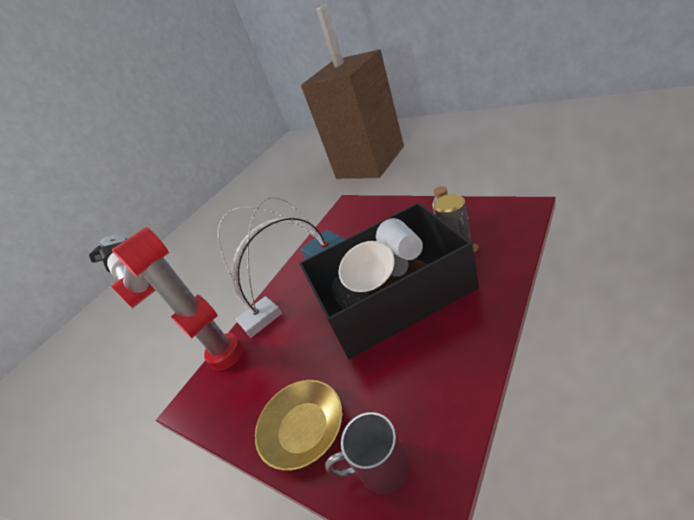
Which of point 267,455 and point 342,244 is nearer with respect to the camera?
point 267,455

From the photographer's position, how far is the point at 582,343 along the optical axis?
161.4 cm

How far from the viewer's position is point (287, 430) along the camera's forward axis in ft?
2.253

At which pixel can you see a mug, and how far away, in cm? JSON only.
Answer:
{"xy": [370, 449], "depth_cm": 61.5}

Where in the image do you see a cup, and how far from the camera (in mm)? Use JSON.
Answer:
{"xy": [399, 238], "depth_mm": 744}

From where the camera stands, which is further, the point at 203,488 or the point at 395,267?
the point at 203,488

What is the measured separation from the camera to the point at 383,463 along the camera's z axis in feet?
1.688

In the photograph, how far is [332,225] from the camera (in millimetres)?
1153

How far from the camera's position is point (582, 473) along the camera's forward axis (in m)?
1.281

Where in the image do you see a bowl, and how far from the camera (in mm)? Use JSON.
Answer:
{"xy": [366, 266], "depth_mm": 807}

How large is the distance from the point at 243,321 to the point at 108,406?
183.7cm

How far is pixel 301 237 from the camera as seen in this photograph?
2.924 m

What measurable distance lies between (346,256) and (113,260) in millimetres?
494

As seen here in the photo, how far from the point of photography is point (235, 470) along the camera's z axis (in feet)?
5.500

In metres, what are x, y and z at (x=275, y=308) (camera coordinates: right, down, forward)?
(-0.166, 0.112, 0.912)

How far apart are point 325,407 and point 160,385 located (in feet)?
6.147

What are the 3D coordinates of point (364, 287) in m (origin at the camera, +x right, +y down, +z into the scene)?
(0.035, 0.054, 0.779)

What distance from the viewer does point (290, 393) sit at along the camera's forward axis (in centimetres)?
72.7

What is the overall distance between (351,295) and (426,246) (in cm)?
25.4

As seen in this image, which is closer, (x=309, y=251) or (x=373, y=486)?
(x=373, y=486)

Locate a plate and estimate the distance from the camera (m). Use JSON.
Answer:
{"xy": [298, 425], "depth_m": 0.687}
